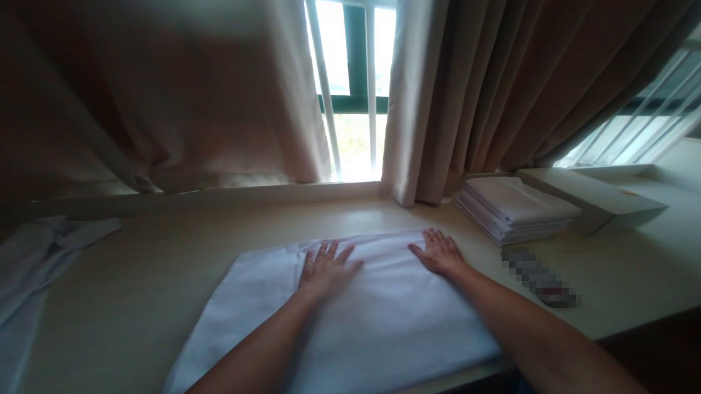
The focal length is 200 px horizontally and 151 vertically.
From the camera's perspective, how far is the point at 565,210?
1.259 feet

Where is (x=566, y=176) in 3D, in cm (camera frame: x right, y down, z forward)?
(80.9, -9.9, 58.9)

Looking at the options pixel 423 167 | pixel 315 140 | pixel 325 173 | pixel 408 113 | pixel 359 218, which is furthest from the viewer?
pixel 359 218

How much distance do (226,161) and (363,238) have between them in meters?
0.517

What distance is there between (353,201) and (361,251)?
325mm

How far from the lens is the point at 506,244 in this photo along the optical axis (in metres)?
0.452

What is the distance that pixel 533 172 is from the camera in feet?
2.093

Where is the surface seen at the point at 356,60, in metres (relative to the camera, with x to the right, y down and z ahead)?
(0.017, -0.506, 0.539)

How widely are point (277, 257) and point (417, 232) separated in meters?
0.360

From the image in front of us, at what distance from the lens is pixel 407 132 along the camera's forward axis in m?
0.508

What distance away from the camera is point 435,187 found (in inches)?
23.58

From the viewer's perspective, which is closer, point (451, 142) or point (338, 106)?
point (451, 142)

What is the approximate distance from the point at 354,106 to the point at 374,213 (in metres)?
0.510

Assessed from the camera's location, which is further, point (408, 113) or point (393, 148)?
point (393, 148)

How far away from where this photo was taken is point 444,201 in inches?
26.20

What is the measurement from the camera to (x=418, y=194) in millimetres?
613

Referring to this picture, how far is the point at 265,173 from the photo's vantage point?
726 mm

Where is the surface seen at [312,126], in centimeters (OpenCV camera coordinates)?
(-10.5, -27.3, 60.0)

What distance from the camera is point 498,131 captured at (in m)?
0.614

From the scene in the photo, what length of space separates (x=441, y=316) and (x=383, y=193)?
0.484 meters

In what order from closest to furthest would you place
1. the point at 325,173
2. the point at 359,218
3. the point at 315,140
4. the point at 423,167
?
1. the point at 423,167
2. the point at 315,140
3. the point at 325,173
4. the point at 359,218

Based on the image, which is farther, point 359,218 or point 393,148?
point 359,218

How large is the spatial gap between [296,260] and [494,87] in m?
0.778
